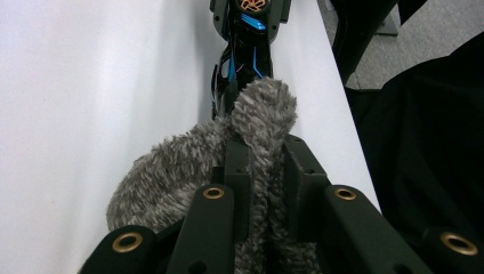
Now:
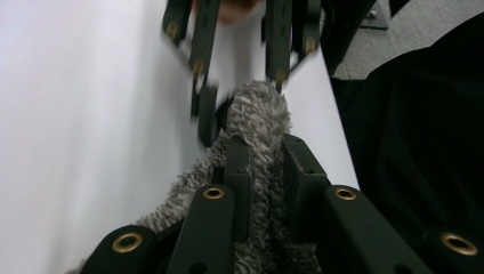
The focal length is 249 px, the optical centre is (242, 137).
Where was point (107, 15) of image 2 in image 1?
[117, 30]
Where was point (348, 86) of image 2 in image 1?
[363, 98]
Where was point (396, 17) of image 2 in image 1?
[406, 23]
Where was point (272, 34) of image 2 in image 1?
moved
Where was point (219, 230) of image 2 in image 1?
on the gripper
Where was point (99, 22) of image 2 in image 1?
[109, 37]
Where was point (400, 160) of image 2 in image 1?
[421, 177]
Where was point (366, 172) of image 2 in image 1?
[385, 190]
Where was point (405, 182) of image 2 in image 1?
[428, 201]
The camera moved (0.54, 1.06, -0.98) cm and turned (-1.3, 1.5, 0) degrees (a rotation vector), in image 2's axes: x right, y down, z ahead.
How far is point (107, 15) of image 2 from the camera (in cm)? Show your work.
Match in image 1: (117, 30)
Lens distortion: small
Corrected for the turn = (117, 30) rotated by (1.3, -1.5, 0) degrees = (107, 22)
Shift in y = 22 − 15 = 7 px, too small to triangulate
Depth ≈ 22.5 cm
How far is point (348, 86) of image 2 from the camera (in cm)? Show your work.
Match in image 1: (363, 98)
Lens distortion: small
Corrected for the turn = (363, 98) rotated by (1.3, -1.5, 0) degrees = (355, 93)
Shift in x = 355 − 348 = 7 px, too small to triangulate
Depth ≈ 37.6 cm
